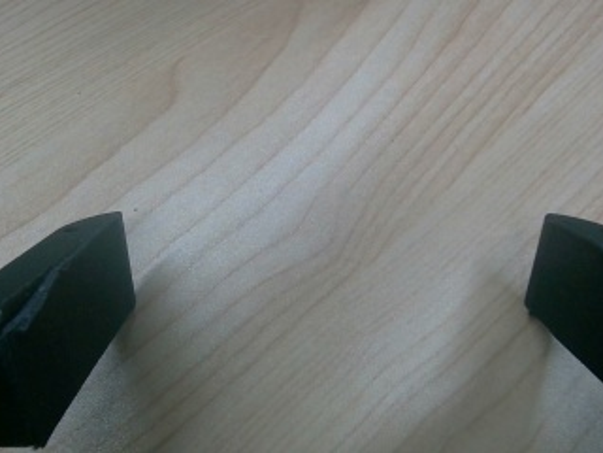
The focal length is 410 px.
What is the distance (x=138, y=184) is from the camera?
145 millimetres

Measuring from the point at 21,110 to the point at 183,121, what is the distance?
0.062 metres

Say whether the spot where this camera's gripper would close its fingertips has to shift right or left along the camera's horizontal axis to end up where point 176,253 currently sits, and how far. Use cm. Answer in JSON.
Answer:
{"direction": "left", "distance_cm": 5.1}

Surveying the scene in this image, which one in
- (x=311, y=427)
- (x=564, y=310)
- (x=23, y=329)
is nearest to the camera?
(x=23, y=329)

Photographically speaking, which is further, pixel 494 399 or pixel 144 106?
pixel 144 106

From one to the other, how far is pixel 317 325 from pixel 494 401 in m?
0.060

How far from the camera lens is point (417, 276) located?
13.9cm

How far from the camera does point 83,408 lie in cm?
12.2

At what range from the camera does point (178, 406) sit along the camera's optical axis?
124mm

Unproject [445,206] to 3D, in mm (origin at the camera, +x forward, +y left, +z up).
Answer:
(147, -51, 7)

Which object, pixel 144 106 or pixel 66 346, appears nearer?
pixel 66 346

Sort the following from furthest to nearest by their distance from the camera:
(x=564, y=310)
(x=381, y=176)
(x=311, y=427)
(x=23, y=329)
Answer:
(x=381, y=176)
(x=311, y=427)
(x=564, y=310)
(x=23, y=329)

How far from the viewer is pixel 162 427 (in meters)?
0.122

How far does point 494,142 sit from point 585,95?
1.80 inches

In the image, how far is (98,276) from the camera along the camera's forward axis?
0.080 m

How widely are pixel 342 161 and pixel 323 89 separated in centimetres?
3.1

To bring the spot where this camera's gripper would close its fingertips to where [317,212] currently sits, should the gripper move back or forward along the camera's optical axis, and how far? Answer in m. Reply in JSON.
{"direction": "forward", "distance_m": 0.031}

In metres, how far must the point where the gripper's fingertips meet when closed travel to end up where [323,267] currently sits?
0.026

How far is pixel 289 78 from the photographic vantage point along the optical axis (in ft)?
0.528

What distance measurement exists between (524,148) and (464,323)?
72 mm

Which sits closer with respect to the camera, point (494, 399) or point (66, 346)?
point (66, 346)

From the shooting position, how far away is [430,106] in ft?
0.523

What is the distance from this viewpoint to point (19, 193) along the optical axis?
14.2 cm

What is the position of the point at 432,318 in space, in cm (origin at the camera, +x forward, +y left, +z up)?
(13.5, -4.3, -3.0)

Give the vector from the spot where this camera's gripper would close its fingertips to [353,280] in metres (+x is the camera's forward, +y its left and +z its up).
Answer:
(0.024, -0.009, -0.010)

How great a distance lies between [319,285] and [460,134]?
0.079 meters

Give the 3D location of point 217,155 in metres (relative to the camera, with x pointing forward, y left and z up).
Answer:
(0.149, 0.031, 0.026)
